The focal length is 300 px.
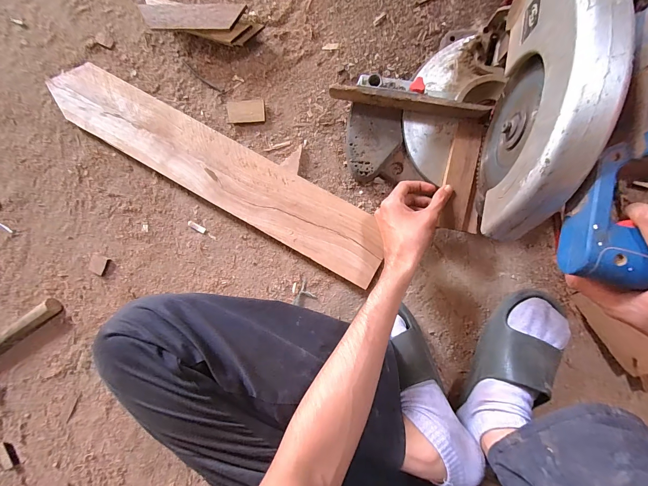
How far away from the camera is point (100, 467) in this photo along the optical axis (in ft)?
1.957

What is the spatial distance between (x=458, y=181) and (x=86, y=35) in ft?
2.232

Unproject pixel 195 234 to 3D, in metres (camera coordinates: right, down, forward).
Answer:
(-0.231, -0.016, 0.539)

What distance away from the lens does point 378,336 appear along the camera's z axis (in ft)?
1.153

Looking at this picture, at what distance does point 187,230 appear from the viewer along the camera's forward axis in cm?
54.1

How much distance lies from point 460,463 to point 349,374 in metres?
0.197

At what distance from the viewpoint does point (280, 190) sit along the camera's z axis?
496mm

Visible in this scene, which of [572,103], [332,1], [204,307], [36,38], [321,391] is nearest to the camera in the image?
[572,103]

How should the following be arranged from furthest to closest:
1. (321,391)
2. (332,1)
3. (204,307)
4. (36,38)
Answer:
(36,38), (332,1), (204,307), (321,391)

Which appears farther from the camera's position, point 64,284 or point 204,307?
point 64,284

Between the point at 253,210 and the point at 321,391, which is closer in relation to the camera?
the point at 321,391

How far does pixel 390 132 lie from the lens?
44.0 centimetres

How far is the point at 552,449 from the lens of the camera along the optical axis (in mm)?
314

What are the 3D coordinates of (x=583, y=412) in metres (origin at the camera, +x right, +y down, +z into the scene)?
(0.272, 0.178, 0.315)

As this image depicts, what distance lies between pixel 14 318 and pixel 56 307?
11.2cm

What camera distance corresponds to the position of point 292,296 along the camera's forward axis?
0.518m

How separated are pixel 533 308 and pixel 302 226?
0.364 metres

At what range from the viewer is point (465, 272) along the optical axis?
19.05 inches

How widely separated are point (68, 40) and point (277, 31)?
387 mm

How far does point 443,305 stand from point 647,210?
0.979 ft

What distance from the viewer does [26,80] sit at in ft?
1.794

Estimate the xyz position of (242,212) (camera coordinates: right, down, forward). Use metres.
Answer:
(-0.138, -0.051, 0.505)

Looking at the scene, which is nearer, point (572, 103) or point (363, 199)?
point (572, 103)
